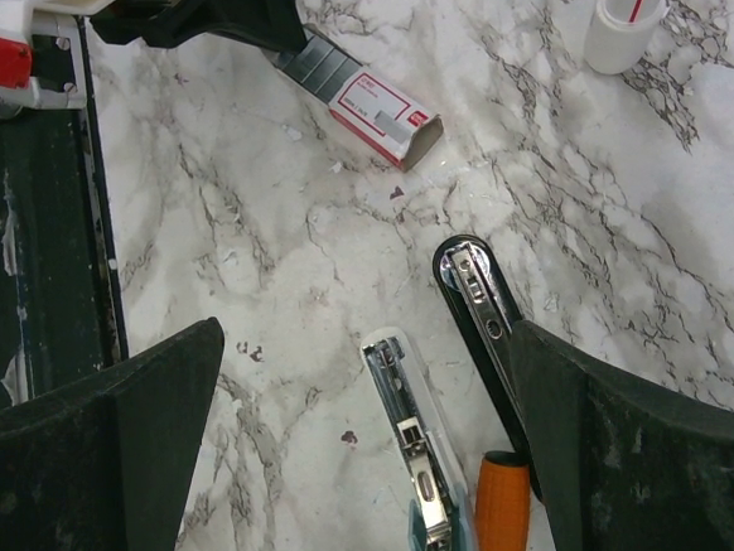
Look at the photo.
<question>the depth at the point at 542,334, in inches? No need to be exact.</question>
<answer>Approximately 5 inches</answer>
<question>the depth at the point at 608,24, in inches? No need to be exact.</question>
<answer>Approximately 10 inches</answer>
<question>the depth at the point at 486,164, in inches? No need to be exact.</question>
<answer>Approximately 12 inches</answer>
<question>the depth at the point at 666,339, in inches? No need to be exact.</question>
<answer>Approximately 10 inches</answer>
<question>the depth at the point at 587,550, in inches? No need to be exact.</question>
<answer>Approximately 4 inches</answer>
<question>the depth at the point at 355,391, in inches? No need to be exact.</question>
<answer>Approximately 12 inches</answer>
